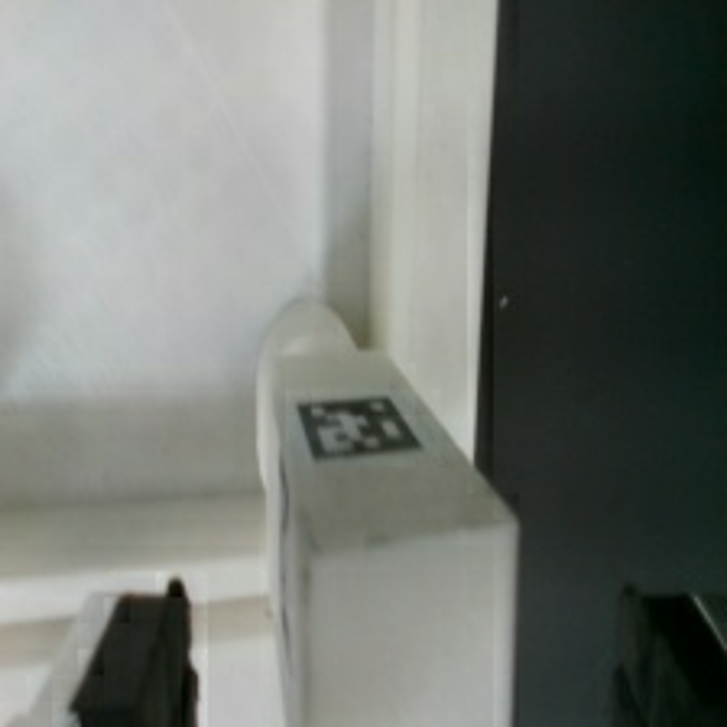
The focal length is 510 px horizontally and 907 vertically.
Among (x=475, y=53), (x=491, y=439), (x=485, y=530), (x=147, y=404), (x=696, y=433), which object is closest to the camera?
(x=485, y=530)

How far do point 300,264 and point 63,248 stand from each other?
67 millimetres

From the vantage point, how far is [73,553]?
0.457 ft

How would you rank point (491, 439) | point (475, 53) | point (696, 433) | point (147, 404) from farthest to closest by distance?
1. point (696, 433)
2. point (491, 439)
3. point (147, 404)
4. point (475, 53)

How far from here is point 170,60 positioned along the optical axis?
0.14 meters

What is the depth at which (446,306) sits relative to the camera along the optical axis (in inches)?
5.66

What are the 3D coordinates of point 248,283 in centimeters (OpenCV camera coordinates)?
(-3.7, -1.3, 15.8)

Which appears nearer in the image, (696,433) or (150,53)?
(150,53)

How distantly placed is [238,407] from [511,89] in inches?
4.18

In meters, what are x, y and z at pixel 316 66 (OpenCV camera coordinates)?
(-0.016, -0.049, 0.153)

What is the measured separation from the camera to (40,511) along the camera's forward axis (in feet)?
0.50

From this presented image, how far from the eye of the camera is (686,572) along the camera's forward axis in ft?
0.70

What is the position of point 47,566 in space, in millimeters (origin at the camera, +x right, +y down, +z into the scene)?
(-84, 31, 135)

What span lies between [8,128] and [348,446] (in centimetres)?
11.2

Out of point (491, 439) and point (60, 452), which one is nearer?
point (60, 452)

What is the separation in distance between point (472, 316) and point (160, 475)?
9.9cm

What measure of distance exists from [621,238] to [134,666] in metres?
0.17

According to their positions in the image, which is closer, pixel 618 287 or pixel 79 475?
pixel 79 475

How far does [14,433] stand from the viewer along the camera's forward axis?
0.15m

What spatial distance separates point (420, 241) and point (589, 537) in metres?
0.11

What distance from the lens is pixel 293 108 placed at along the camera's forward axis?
15.3 centimetres

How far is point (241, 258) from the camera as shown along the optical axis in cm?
15.6

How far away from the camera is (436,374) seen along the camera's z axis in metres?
0.15
